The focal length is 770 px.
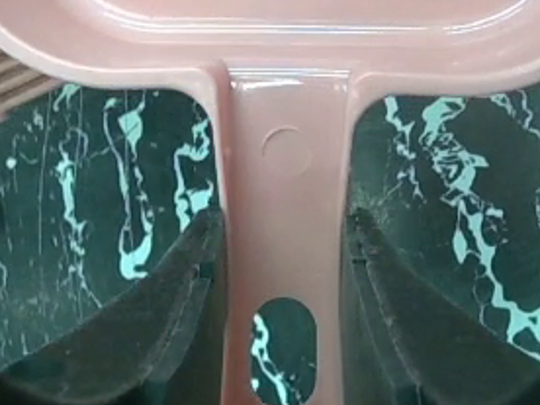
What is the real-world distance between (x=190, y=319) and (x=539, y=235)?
0.302 meters

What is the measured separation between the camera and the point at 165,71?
5.54 inches

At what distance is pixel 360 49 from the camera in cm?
15.2

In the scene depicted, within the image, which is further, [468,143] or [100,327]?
[468,143]

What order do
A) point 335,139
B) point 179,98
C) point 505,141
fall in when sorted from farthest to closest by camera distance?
point 179,98 > point 505,141 > point 335,139

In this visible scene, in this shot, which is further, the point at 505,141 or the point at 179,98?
the point at 179,98

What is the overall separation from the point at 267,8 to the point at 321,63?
26mm

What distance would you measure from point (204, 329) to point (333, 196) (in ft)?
0.175

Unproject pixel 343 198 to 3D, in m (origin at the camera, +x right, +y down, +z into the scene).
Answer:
(0.014, -0.001, 0.144)

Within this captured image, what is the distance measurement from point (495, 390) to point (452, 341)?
1.7 centimetres

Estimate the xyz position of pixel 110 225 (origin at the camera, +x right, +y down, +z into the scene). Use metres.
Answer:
(-0.088, 0.012, 0.433)

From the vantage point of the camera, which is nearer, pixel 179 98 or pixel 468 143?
pixel 468 143

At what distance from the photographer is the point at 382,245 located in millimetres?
125

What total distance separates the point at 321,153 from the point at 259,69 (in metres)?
0.020

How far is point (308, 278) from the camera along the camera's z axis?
0.148 m

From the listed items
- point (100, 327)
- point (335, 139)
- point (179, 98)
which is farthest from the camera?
point (179, 98)

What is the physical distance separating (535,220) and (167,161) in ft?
0.643

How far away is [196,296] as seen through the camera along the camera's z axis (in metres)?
0.102

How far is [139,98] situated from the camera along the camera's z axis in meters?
0.436

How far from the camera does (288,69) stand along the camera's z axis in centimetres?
14.3

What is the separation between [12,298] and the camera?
44.7 cm

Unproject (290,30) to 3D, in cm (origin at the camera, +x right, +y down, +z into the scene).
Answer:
(0.4, -3.7, 16.1)

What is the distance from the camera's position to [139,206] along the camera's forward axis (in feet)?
1.406
